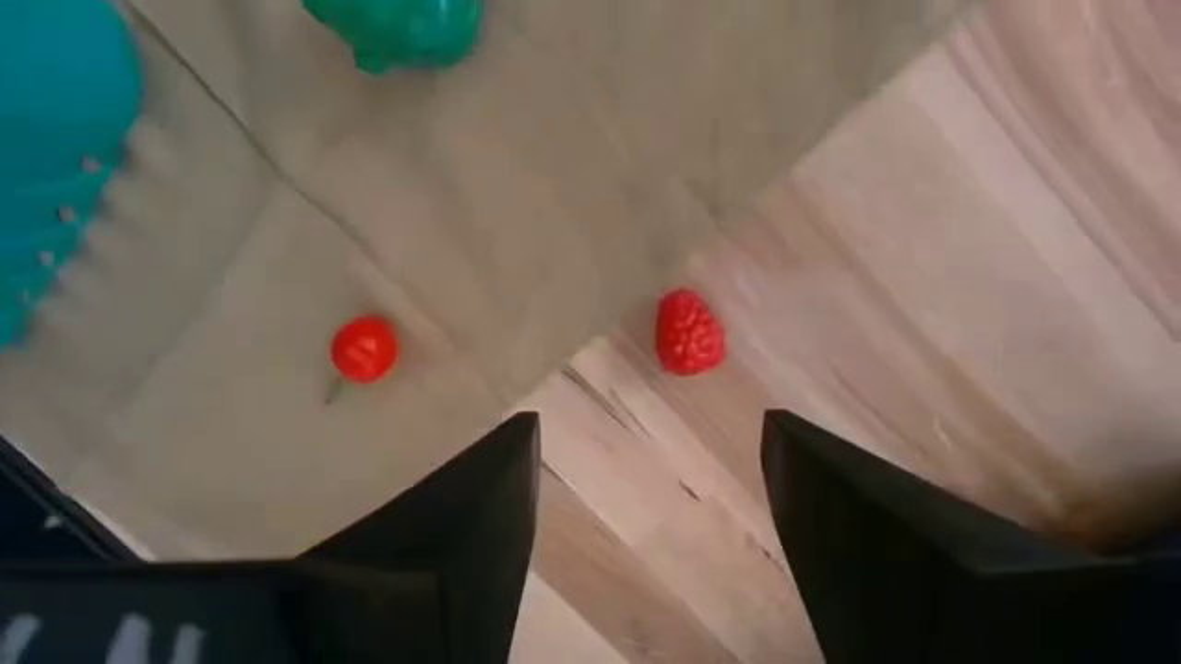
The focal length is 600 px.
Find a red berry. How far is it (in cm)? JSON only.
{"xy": [691, 334], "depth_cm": 19.2}
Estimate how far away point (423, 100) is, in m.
0.200
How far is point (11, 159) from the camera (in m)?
0.245
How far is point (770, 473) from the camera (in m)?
0.102
